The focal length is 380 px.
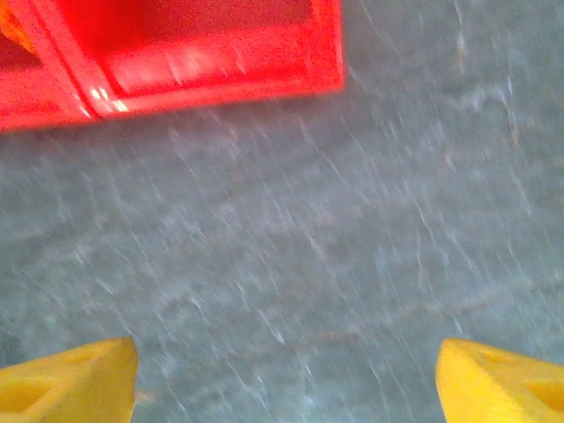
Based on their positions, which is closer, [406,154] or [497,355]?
[497,355]

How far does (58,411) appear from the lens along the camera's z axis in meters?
0.063

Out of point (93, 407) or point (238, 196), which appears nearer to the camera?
point (93, 407)

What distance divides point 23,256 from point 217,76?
0.157 m

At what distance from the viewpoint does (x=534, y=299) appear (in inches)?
6.57

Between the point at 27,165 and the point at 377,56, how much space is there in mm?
210

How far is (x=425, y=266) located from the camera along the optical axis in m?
0.177

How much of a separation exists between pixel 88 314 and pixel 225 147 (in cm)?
11.8

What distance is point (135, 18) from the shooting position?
21.1 cm

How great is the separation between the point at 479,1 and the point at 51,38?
199 mm

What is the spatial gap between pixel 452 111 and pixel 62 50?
0.586 ft

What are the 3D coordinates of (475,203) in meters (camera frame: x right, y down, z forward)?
(0.090, -0.004, 0.176)

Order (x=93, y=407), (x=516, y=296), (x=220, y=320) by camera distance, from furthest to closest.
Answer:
1. (x=220, y=320)
2. (x=516, y=296)
3. (x=93, y=407)

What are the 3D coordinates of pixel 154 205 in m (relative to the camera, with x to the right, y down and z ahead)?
(-0.069, -0.003, 0.208)

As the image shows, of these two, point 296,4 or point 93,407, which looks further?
point 296,4

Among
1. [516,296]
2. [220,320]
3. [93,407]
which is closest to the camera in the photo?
[93,407]

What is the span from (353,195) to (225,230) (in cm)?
6.8

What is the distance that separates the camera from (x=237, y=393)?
0.615 ft

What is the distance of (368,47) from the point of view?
195mm

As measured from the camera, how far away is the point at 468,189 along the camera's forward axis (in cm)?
17.8

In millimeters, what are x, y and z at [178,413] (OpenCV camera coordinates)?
(-52, 103, 192)

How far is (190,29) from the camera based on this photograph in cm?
21.3

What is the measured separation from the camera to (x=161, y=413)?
19.4 cm
